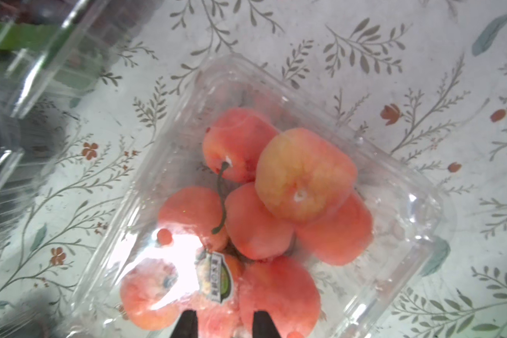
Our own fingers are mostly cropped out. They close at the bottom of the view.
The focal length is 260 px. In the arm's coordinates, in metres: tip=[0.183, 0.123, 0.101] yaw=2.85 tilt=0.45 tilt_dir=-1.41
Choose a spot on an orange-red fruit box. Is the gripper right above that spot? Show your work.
Orange-red fruit box: pixel (417, 209)
Going straight down, the gripper lands at: (245, 272)
Error right in the picture ~ 0.107 m
Error up in the picture ~ 0.029 m
Picture right, in the arm's axes = (cos(yaw), sin(yaw)) = (cos(2.85), sin(2.85)) = (-0.958, 0.287)
Picture up, in the arm's axes = (-sin(yaw), cos(yaw)) = (-0.287, -0.958)
Move = error right * picture right + error up * picture up = 0.107 * (-0.958, 0.287) + 0.029 * (-0.287, -0.958) = (-0.111, 0.003) m
Target = tip + move = (0.183, 0.123) + (-0.111, 0.003) = (0.072, 0.126) m
Length of the move = sqrt((-0.111)**2 + 0.003**2) = 0.111 m
Lined up (within 0.02 m)? 0.111 >= 0.02, so no
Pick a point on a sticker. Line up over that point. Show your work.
Sticker: pixel (214, 279)
Going straight down, the gripper lands at: (245, 272)
Error right in the picture ~ -0.016 m
Error up in the picture ~ -0.004 m
Picture right, in the arm's axes = (cos(yaw), sin(yaw)) = (cos(2.85), sin(2.85)) = (-0.958, 0.287)
Picture up, in the arm's axes = (-sin(yaw), cos(yaw)) = (-0.287, -0.958)
Move = error right * picture right + error up * picture up = -0.016 * (-0.958, 0.287) + (-0.004) * (-0.287, -0.958) = (0.016, -0.001) m
Target = tip + move = (0.183, 0.123) + (0.016, -0.001) = (0.199, 0.122) m
Length of the move = sqrt(0.016**2 + (-0.001)**2) = 0.016 m
Lined up before the move (within 0.02 m)? 0.016 < 0.02, so yes
